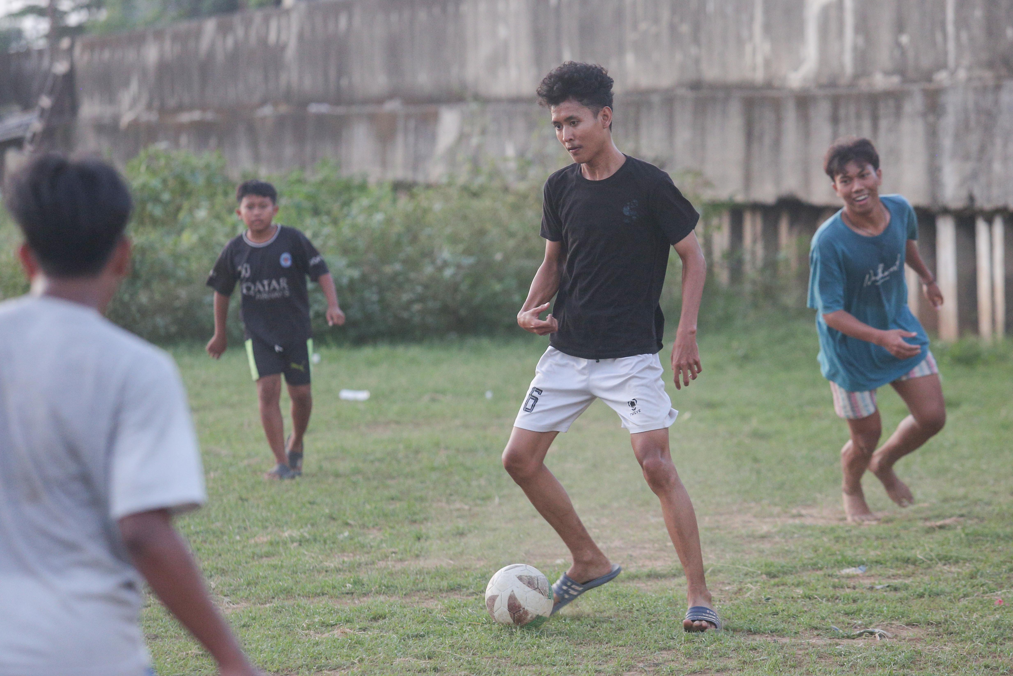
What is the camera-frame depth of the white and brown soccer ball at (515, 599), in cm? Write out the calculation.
Opposite edges: (485, 594), (553, 594)
Actual size across the view ≈ 26.8 cm
Apparent size = 553 − 485 = 68 px
Focal length ≈ 2090 px
Depth = focal length × actual size / apparent size = 2090 × 26.8 / 68 = 823.7 cm
